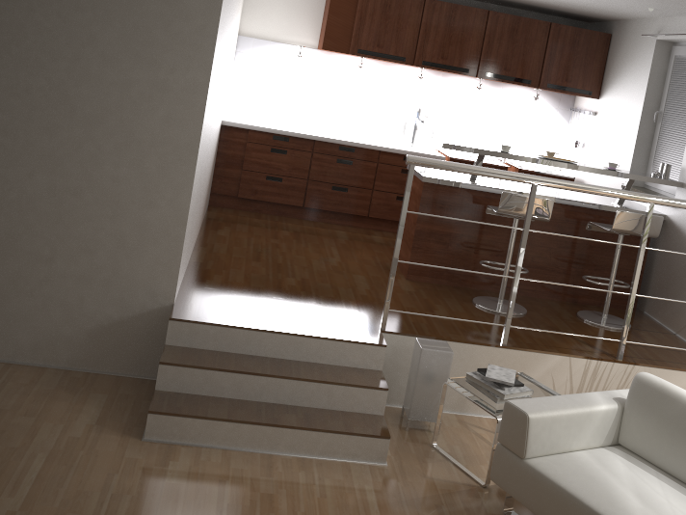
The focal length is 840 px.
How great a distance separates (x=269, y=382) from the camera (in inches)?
180

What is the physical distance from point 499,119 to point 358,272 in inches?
119

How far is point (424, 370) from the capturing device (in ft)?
15.8

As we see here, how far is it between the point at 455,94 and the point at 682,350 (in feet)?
12.0

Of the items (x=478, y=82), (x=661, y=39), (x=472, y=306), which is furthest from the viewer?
(x=478, y=82)

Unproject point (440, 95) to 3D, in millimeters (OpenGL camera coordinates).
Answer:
(988, 1624, -8373)

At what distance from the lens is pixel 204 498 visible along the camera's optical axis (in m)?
3.89

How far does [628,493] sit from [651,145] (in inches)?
164

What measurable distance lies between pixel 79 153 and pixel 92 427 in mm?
1442

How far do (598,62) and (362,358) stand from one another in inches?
176

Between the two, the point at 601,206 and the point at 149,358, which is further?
the point at 601,206

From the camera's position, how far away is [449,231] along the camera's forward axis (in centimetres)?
631

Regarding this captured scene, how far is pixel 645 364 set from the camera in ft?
17.4

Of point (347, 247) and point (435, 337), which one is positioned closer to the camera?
point (435, 337)

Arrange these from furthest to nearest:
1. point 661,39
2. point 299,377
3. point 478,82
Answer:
1. point 478,82
2. point 661,39
3. point 299,377

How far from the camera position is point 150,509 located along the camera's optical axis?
12.3 ft

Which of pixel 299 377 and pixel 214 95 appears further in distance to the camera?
pixel 214 95

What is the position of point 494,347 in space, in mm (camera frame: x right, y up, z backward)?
(918, -537, -5181)

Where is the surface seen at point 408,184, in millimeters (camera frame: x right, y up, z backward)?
(385, 423, -4905)

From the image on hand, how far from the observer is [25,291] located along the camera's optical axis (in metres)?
4.83

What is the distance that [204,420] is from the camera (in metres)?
4.31

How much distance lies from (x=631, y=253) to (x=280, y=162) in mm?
3189

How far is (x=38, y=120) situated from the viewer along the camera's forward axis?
4604 millimetres
